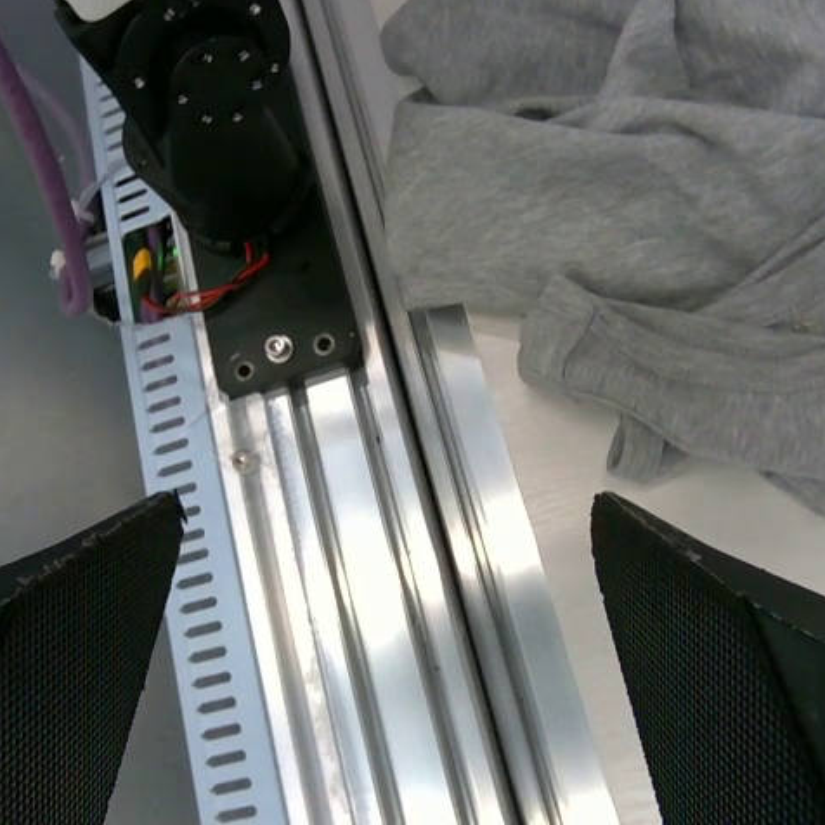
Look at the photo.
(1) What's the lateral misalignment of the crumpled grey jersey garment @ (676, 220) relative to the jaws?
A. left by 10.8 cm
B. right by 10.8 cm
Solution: B
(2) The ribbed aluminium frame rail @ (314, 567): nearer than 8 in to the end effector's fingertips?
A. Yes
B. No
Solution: A
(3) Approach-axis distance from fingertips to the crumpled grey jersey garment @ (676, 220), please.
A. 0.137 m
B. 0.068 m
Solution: A
